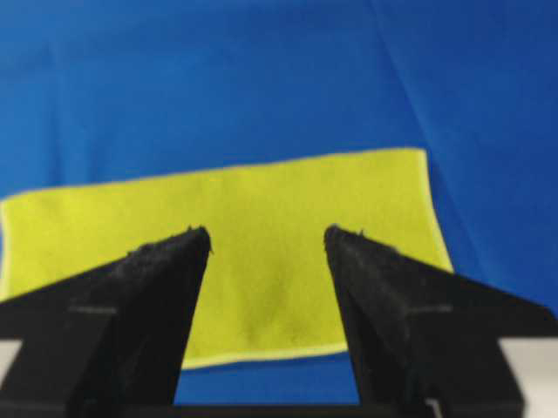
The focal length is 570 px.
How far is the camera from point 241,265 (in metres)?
0.378

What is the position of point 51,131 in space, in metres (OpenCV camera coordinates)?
(-0.176, -0.068, 0.447)

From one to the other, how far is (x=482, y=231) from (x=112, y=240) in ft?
0.833

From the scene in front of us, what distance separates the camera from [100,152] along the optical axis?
0.432 meters

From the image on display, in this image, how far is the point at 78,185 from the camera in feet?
1.363

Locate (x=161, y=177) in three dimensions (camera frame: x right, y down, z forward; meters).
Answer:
(-0.083, -0.029, 0.415)

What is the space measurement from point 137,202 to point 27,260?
83 mm

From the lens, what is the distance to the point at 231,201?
0.401 meters

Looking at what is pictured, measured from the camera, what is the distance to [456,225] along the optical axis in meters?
0.390

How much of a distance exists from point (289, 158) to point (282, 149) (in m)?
0.011

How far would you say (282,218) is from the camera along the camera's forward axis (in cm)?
39.3

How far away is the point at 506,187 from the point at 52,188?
1.084ft

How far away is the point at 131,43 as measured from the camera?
490 millimetres

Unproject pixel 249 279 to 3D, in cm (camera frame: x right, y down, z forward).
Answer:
(-1.7, 4.1, 37.2)

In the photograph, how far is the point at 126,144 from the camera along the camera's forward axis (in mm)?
435

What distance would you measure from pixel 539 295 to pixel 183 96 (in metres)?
0.300

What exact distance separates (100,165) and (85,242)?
0.066 meters

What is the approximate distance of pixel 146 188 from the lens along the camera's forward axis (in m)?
0.411
